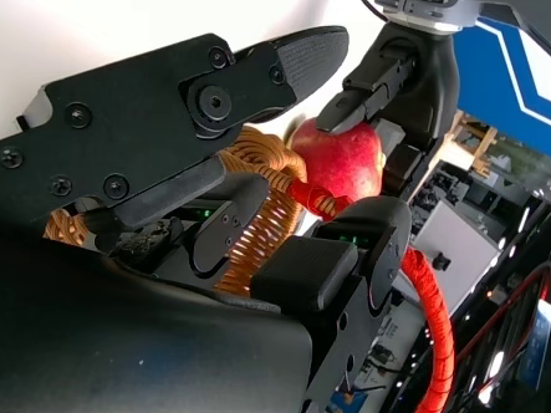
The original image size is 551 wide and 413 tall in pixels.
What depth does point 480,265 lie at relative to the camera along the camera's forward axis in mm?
1772

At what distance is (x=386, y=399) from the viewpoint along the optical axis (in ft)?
19.107

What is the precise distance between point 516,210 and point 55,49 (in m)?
6.607

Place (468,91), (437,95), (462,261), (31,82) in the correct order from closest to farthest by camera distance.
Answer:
(31,82)
(437,95)
(468,91)
(462,261)

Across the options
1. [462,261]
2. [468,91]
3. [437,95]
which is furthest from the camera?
[462,261]

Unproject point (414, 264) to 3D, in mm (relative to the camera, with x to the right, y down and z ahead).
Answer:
(72, 30, 249)

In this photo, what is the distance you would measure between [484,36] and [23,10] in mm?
1242

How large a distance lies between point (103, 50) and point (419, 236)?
1.788 meters

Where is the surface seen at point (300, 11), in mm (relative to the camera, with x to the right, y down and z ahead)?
(21, -161, 400)

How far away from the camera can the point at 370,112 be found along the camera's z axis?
0.369 meters

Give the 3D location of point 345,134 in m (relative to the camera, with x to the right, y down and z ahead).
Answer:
(0.052, -0.053, 0.361)

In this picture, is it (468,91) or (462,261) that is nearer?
(468,91)

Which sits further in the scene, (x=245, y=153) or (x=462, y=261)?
(x=462, y=261)

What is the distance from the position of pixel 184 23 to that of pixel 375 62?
158 millimetres

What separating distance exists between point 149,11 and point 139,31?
0.012 meters

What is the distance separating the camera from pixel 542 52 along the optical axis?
1.145 metres

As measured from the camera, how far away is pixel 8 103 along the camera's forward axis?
220mm

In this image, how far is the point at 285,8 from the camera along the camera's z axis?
1.235ft

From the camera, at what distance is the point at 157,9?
10.38 inches

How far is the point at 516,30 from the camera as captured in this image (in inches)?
45.29

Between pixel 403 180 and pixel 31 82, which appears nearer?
pixel 31 82

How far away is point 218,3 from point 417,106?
0.574 ft

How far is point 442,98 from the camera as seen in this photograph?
373 mm
